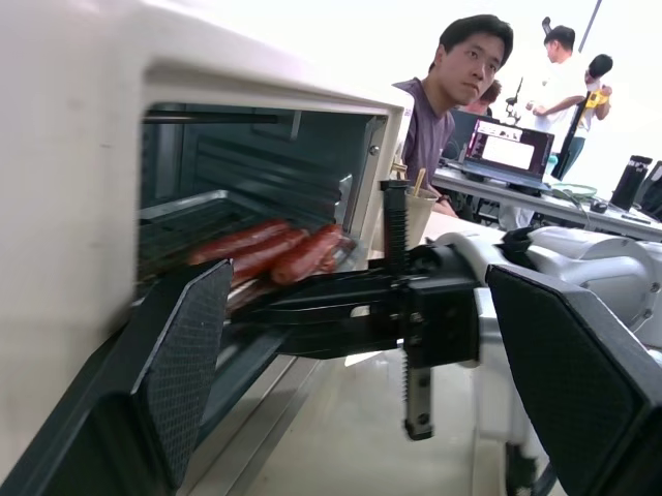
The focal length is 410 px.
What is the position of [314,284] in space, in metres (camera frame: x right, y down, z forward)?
(-0.007, 0.016, 0.189)

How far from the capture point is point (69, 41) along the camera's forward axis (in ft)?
0.219

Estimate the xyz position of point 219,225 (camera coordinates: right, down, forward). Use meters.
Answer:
(-0.091, -0.020, 0.335)

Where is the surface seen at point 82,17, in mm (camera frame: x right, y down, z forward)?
(-41, -38, 66)

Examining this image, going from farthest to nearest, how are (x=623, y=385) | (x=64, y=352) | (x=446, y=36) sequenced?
1. (x=446, y=36)
2. (x=64, y=352)
3. (x=623, y=385)

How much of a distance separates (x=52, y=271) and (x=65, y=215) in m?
0.011

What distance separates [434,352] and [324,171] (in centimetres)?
21.6

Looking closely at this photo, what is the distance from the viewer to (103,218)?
7.8 centimetres

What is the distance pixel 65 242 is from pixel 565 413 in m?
0.096

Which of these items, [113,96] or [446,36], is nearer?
[113,96]

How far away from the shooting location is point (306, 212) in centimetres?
35.9

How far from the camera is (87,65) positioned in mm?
69

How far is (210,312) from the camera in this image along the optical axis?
8.8 centimetres

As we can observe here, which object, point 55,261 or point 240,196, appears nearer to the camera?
point 55,261

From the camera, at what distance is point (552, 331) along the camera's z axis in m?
0.074

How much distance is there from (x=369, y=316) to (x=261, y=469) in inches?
3.53

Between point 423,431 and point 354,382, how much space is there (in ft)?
0.333

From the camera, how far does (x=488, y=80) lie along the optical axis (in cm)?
97.0

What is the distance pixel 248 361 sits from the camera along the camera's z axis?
151 millimetres

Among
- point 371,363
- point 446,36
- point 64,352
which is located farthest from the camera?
point 446,36

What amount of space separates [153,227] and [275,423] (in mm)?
173

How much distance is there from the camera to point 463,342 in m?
0.171
